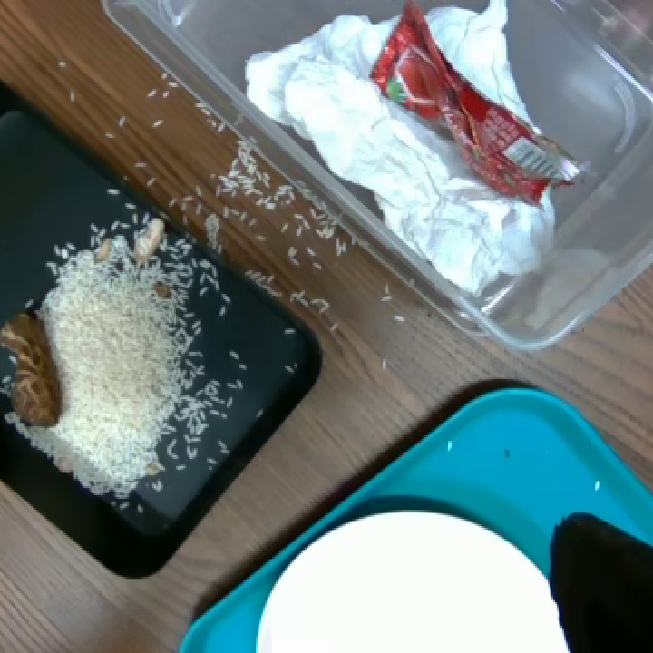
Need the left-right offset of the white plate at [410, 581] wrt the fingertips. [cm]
Roughly 8.3 centimeters right.
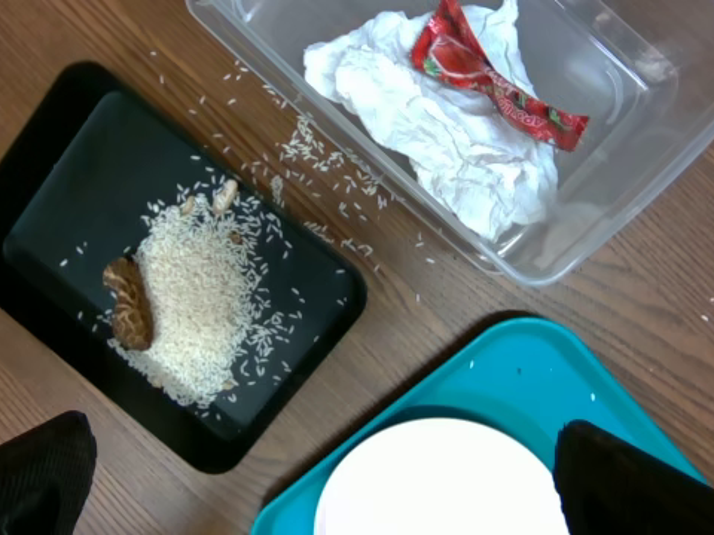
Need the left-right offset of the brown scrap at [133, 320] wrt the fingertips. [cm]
Roughly 14.4 centimeters left.
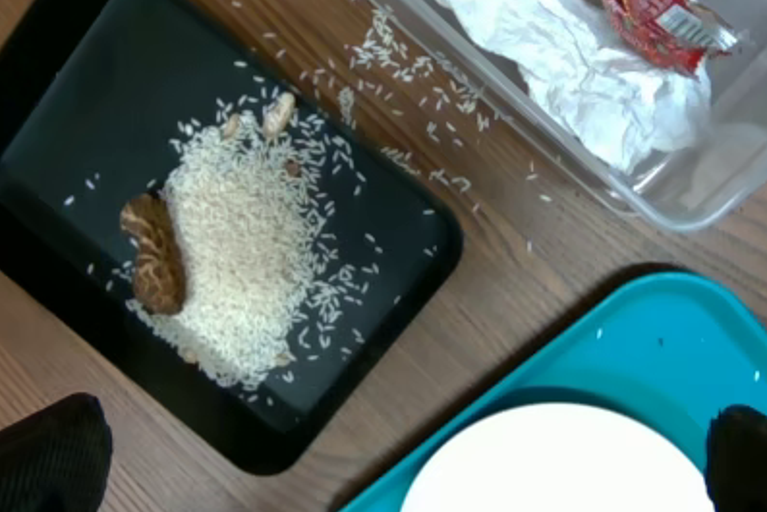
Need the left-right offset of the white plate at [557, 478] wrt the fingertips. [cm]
Roughly 8.3 centimeters right.
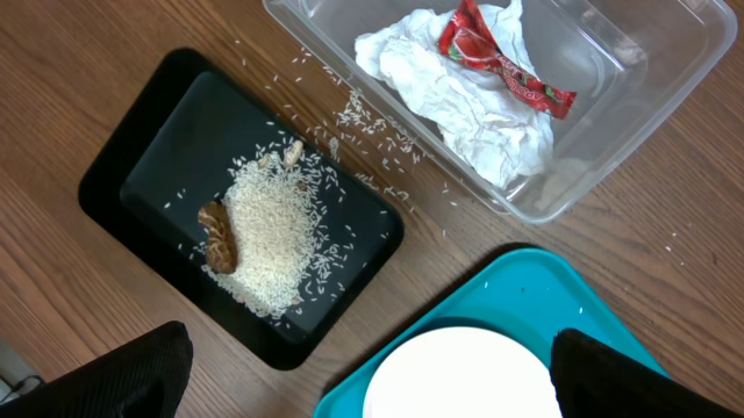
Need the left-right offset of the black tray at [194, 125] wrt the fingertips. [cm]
Roughly 17.8 centimeters left.
